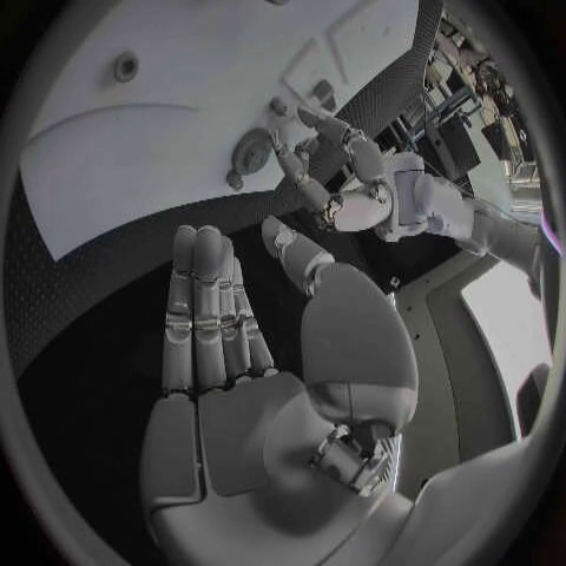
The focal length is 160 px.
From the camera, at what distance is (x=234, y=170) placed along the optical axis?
0.636 feet

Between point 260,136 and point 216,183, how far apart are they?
0.252 feet

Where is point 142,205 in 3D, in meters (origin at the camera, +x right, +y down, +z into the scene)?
(-0.141, -0.063, 0.119)

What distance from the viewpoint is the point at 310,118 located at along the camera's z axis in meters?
0.157

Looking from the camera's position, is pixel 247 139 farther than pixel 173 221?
No

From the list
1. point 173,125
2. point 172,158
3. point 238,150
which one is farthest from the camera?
point 238,150

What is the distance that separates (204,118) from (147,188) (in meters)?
0.074

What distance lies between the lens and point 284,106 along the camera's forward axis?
0.129m

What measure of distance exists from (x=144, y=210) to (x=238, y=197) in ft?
0.584

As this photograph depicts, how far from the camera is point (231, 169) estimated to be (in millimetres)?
191

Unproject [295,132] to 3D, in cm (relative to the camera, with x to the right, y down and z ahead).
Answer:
(2.5, -18.8, 20.6)

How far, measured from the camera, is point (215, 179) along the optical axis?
0.183 m

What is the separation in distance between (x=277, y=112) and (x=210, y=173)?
0.322 ft

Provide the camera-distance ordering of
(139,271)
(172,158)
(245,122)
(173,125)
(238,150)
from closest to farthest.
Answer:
(173,125) → (172,158) → (245,122) → (238,150) → (139,271)

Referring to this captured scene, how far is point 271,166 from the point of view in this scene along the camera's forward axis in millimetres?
255

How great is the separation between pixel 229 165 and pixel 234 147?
0.025 metres

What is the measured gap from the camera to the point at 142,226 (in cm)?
15.0

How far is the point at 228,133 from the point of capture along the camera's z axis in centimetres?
13.5

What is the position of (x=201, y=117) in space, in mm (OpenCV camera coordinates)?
(-66, -113, 97)

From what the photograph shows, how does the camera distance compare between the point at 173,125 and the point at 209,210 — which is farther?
the point at 209,210

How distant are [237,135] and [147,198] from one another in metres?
0.110

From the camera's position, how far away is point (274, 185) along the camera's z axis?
0.331 meters
